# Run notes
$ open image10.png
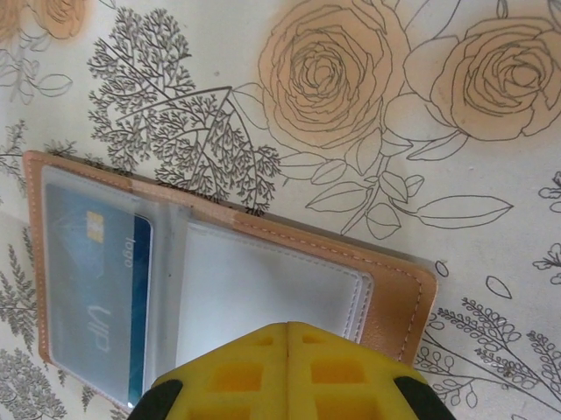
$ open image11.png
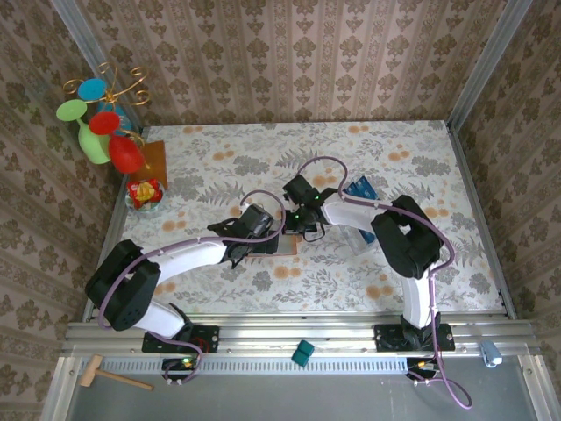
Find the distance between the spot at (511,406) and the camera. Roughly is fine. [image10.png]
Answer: Approximately 9 cm.
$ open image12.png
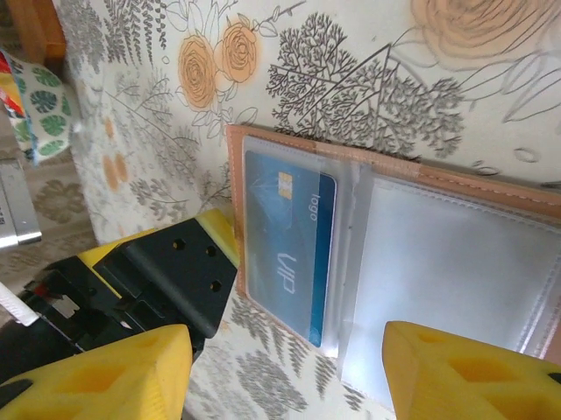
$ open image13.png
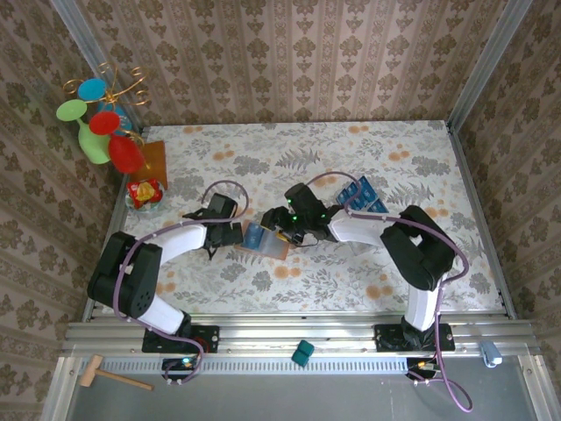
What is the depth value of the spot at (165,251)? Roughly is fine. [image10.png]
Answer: Approximately 12 cm.
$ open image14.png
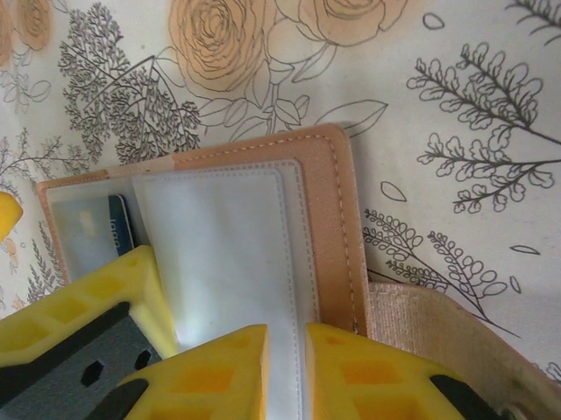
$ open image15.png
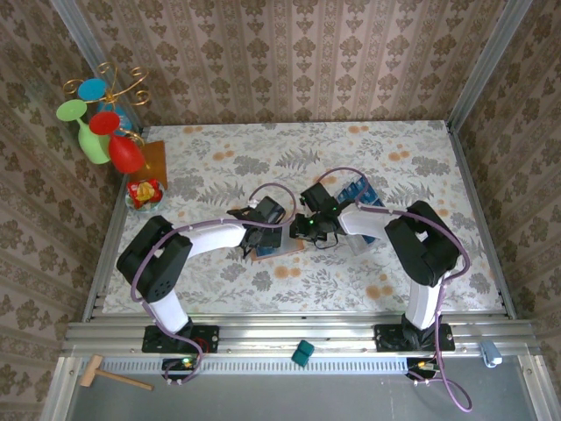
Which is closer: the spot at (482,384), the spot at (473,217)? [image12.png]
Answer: The spot at (482,384).
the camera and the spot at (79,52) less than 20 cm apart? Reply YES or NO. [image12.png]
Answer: NO.
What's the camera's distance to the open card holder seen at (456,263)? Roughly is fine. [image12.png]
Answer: Approximately 11 cm.
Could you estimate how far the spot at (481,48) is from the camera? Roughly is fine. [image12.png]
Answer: Approximately 9 cm.
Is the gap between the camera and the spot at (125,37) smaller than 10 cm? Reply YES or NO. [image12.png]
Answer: NO.
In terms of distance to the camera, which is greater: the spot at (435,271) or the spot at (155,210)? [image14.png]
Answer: The spot at (155,210).
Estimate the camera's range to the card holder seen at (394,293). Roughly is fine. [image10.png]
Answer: Approximately 9 cm.
